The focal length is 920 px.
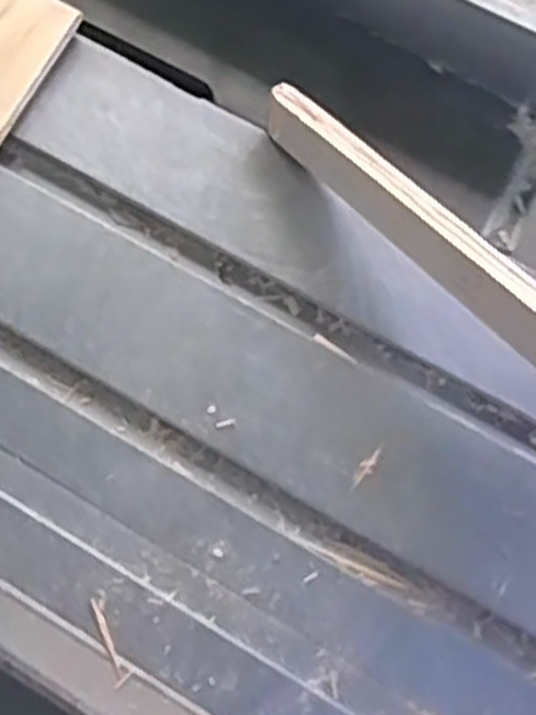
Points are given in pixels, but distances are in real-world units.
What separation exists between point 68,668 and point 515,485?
0.274 m

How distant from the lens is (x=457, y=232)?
1.669 feet

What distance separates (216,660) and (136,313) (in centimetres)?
19.8

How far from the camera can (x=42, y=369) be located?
563 mm

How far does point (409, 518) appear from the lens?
57.1cm

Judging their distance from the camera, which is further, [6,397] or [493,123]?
[493,123]

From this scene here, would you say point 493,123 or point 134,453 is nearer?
point 134,453

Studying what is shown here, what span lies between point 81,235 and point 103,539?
0.183 metres

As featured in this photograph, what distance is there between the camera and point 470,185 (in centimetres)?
59.5

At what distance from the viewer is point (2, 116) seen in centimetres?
55.6

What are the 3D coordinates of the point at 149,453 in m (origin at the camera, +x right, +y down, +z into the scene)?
(-0.071, 0.055, 0.550)

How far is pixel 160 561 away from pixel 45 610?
69 millimetres

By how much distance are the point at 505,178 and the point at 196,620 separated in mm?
328

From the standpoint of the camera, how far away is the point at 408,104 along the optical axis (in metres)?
0.602

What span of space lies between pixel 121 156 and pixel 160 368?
5.55 inches

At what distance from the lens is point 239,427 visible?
21.73 inches

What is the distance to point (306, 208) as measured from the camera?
58.3 cm

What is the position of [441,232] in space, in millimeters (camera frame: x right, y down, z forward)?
(93, -69, 510)

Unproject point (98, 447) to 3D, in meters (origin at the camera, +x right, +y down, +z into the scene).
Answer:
(-0.100, 0.052, 0.546)

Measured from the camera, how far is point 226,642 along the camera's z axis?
535 mm
